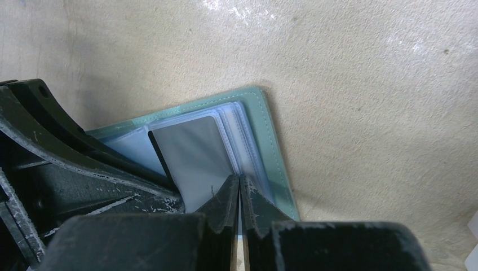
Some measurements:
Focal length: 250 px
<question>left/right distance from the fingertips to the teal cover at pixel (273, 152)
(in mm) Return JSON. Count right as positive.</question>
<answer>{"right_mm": 20}</answer>
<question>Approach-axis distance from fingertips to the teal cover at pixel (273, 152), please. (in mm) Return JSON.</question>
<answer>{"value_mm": 13}</answer>
